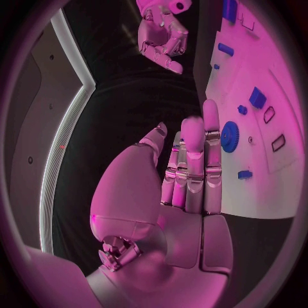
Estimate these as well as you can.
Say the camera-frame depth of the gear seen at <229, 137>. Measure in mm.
approximately 153 mm
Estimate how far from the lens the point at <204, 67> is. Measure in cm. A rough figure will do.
approximately 30 cm
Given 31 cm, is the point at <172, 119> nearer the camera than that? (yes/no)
no
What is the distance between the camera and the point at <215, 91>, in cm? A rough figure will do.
approximately 23 cm
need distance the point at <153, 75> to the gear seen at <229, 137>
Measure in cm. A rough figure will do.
approximately 123 cm
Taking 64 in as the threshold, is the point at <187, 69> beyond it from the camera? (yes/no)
no
